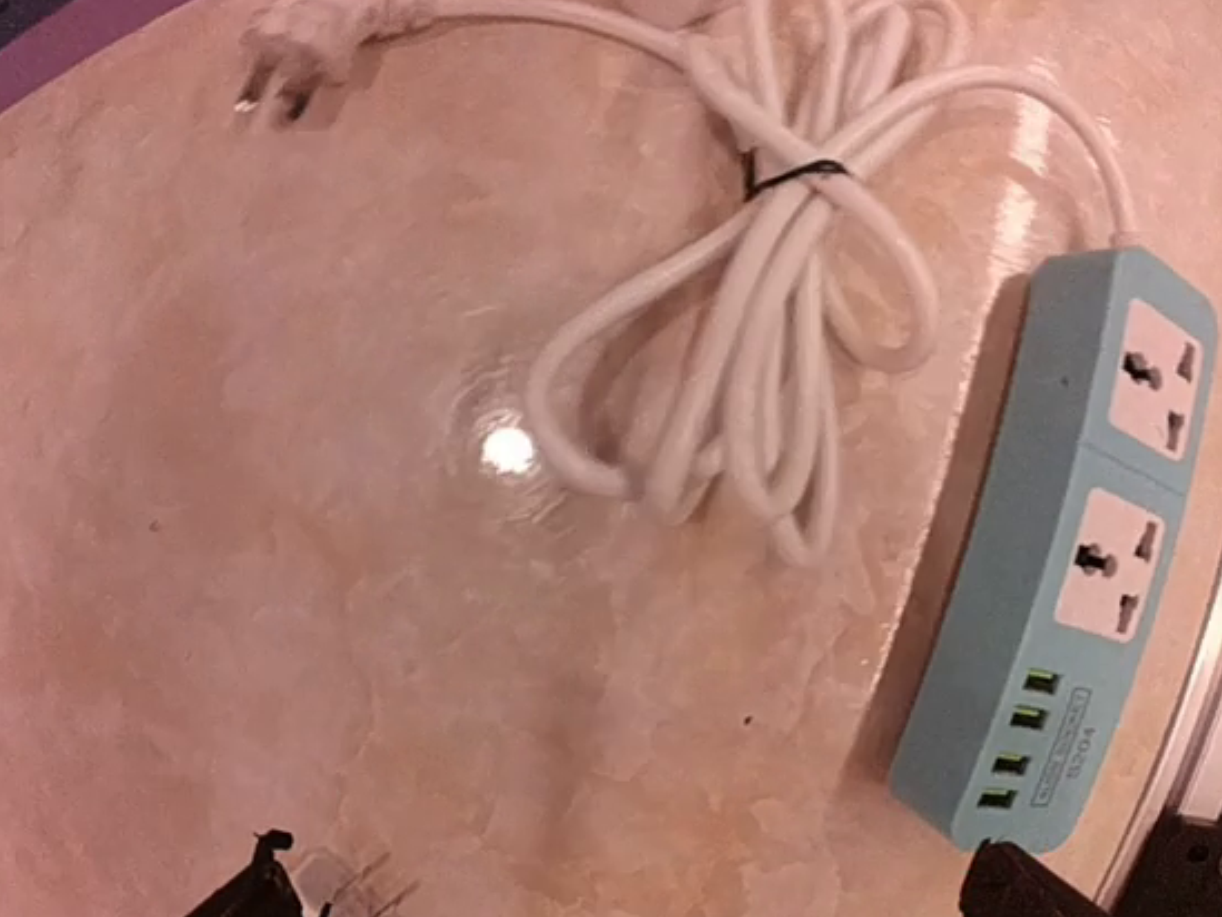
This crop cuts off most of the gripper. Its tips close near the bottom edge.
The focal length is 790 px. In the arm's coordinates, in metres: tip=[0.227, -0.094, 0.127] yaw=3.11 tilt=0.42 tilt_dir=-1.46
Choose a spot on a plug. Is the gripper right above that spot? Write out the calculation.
Plug: at (306, 36)
Where the gripper would land: (658, 684)
Offset right in the picture ~ -0.091 m
Offset up in the picture ~ 0.181 m
Picture right, in the arm's axes = (cos(yaw), sin(yaw)) = (cos(3.11), sin(3.11)) = (-1.000, 0.032)
Picture up, in the arm's axes = (-sin(yaw), cos(yaw)) = (-0.032, -1.000)
Move = offset right * picture right + offset up * picture up = -0.091 * (-1.000, 0.032) + 0.181 * (-0.032, -1.000) = (0.085, -0.184) m
Target = tip + move = (0.227, -0.094) + (0.085, -0.184) = (0.312, -0.278) m
Length of the move = sqrt(0.085**2 + (-0.184)**2) = 0.203 m
Lined up (within 0.02 m)? 0.203 >= 0.02, so no
